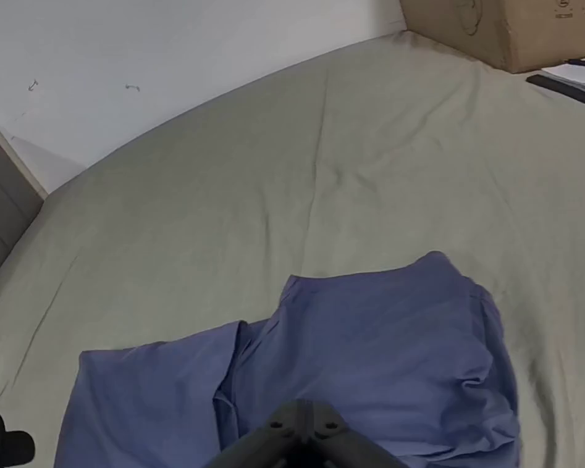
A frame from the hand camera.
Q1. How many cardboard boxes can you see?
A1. Just one

Q2. How far back from the lens is the surface at (394,467)? Roughly is fine. Say it as you would aloud.
A2. six centimetres

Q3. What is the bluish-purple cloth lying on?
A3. It is lying on a wrinkled greenish-gray sheet.

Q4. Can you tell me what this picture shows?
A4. A loosely folded piece of fabric lies on a large sheet-covered surface beside a pale wall, with a brown box in the far corner and dark gripper parts at the bottom edge.

